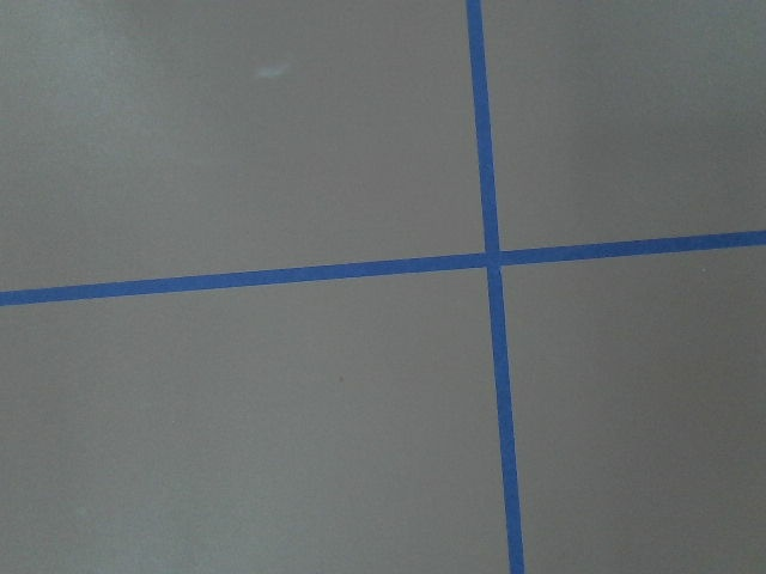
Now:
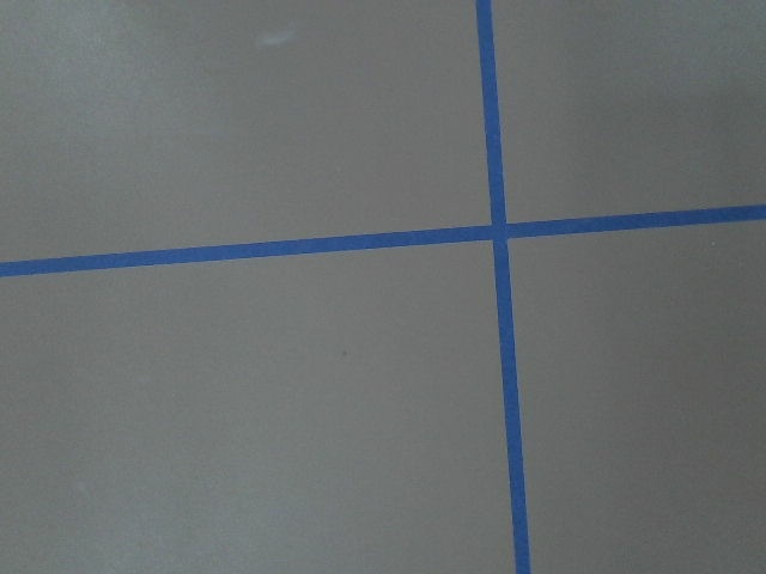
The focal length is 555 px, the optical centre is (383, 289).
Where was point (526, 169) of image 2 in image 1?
[518, 197]
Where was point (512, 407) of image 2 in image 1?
[507, 431]
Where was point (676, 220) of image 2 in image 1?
[667, 247]
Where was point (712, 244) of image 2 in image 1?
[703, 270]
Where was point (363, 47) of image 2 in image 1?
[358, 78]
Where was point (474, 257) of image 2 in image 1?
[468, 284]
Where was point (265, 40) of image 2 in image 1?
[261, 72]
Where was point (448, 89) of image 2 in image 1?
[441, 119]
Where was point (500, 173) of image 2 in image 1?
[494, 202]
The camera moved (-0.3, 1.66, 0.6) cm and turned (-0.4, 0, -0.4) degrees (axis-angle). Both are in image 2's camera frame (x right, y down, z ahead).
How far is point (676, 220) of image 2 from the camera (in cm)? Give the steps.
Match in image 1: (667, 247)
Lens distortion: small
Corrected for the turn = (667, 247) rotated by (0.4, 0, 0.4) degrees = (667, 245)
Parallax in y = 245 − 220 = 25 px
Pixels from centre = 245 − 289 = -44 px
Depth = (focal length × move down − pixels from centre × move ahead) / parallax = (555 × 1.66 − (-44) × 0.6) / 25 = (921.3 − (-26.4)) / 25 = 947.7 / 25 = 37.9 cm
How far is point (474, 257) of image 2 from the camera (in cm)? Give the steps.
Match in image 1: (468, 284)
Lens distortion: small
Corrected for the turn = (468, 284) rotated by (0.4, 0, 0.4) degrees = (468, 281)
Parallax in y = 281 − 257 = 24 px
Pixels from centre = 281 − 289 = -8 px
Depth = (focal length × move down − pixels from centre × move ahead) / parallax = (555 × 1.66 − (-8) × 0.6) / 24 = (921.3 − (-4.8)) / 24 = 926.1 / 24 = 38.6 cm
